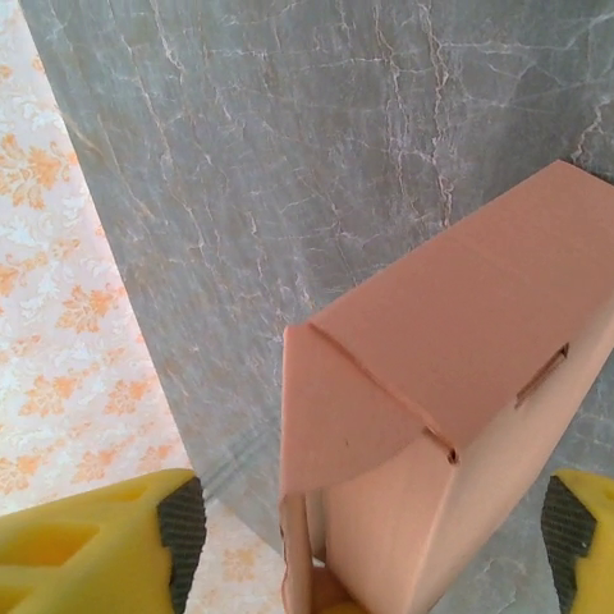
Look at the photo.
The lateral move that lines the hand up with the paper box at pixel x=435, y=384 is 1.1 cm to the right.
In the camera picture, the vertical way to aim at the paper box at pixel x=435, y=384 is up.
